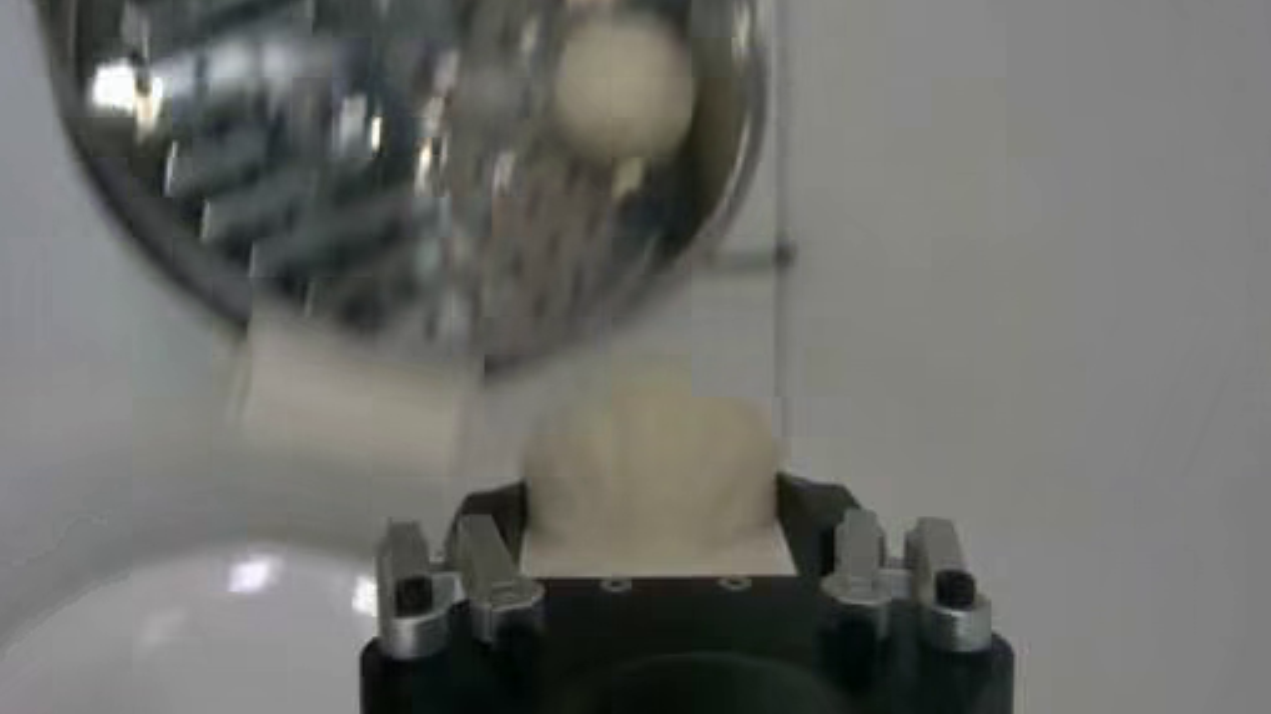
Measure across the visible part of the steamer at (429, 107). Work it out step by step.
Actual span: about 28.6 cm
Edges: (61, 107), (767, 107)
Span in pixels = 767 - 61 = 706 px
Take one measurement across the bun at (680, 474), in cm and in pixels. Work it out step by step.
Actual span: about 7.0 cm
Edges: (525, 474), (775, 474)
Span in pixels = 775 - 525 = 250 px
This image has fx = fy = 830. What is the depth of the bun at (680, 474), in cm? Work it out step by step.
Depth = focal length * actual span / span in pixels = 830 * 7.0 / 250 = 23.2 cm
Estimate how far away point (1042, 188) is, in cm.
65.9
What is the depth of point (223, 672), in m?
0.431
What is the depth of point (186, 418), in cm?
45.2
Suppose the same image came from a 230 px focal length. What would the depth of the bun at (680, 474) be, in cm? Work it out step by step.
Depth = focal length * actual span / span in pixels = 230 * 7.0 / 250 = 6.4 cm
